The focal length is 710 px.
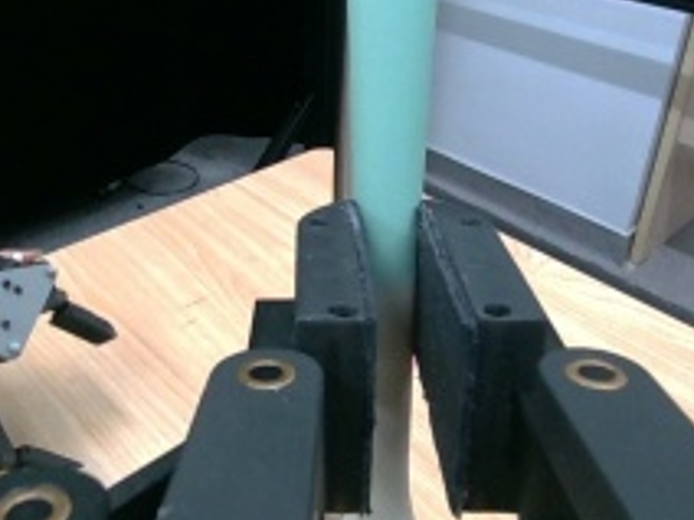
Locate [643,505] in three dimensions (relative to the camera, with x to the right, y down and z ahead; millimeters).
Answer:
(22, 18, 55)

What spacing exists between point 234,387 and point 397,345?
0.049 meters

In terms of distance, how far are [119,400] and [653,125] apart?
52.87 inches

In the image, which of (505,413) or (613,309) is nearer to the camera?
(505,413)

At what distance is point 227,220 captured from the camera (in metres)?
0.704

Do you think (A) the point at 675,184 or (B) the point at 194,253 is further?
(A) the point at 675,184

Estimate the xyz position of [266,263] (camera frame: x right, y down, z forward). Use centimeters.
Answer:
(-7.3, 0.2, 64.7)

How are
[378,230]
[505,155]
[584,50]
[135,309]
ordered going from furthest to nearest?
[505,155] → [584,50] → [135,309] → [378,230]

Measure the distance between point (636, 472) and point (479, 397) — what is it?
2.2 centimetres

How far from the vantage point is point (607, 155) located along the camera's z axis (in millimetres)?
1608

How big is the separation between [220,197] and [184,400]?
11.17 inches

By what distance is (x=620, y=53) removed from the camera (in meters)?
1.493

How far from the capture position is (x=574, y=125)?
164.3cm

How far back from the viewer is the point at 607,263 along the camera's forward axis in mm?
1678

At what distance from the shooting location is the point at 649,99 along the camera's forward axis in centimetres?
148.7

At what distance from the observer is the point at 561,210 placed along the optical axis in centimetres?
175.6

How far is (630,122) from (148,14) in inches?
43.96

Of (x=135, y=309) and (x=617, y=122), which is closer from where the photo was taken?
(x=135, y=309)

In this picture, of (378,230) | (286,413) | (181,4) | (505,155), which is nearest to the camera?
(286,413)

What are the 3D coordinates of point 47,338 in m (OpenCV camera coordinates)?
(-0.236, 0.061, 0.557)

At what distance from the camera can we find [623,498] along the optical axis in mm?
56

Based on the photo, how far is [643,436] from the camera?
62 millimetres

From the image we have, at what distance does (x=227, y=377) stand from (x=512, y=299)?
3.2 cm
